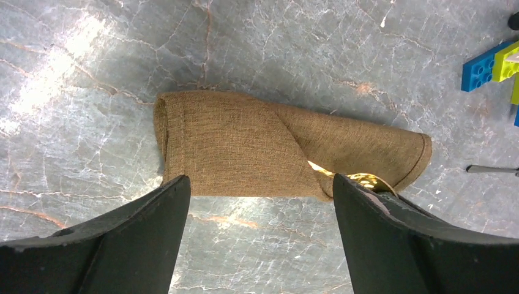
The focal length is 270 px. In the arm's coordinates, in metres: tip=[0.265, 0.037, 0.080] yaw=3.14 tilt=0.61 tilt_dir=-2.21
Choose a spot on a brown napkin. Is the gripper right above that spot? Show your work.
Brown napkin: pixel (245, 144)
Spot straight below the gripper: (236, 151)
Offset right in the picture: about 0.006 m
Offset up in the picture: about 0.004 m
Picture right, in the arm's axes = (cos(yaw), sin(yaw)) = (cos(3.14), sin(3.14)) = (-1.000, 0.002)
Picture up, in the arm's axes = (-sin(yaw), cos(yaw)) = (-0.002, -1.000)
Move = offset right * picture right + offset up * picture up = 0.006 * (-1.000, 0.002) + 0.004 * (-0.002, -1.000) = (-0.006, -0.004) m
New position = tip + move = (0.265, 0.037) + (-0.006, -0.004) = (0.259, 0.033) m
Distance to move = sqrt((-0.006)^2 + (-0.004)^2) = 0.007 m
Lined up (within 0.02 m)? 0.007 < 0.02, so yes
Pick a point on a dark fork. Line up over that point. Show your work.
Dark fork: pixel (492, 170)
Spot straight below the gripper: (236, 151)
Offset right in the picture: about 0.424 m
Offset up in the picture: about -0.122 m
Picture right, in the arm's axes = (cos(yaw), sin(yaw)) = (cos(3.14), sin(3.14)) = (-1.000, 0.002)
Picture up, in the arm's axes = (-sin(yaw), cos(yaw)) = (-0.002, -1.000)
Move = offset right * picture right + offset up * picture up = 0.424 * (-1.000, 0.002) + (-0.122) * (-0.002, -1.000) = (-0.424, 0.123) m
New position = tip + move = (0.265, 0.037) + (-0.424, 0.123) = (-0.159, 0.160) m
Distance to move = sqrt((-0.424)^2 + 0.123^2) = 0.441 m
Lined up before moving (within 0.02 m)? 0.441 >= 0.02, so no
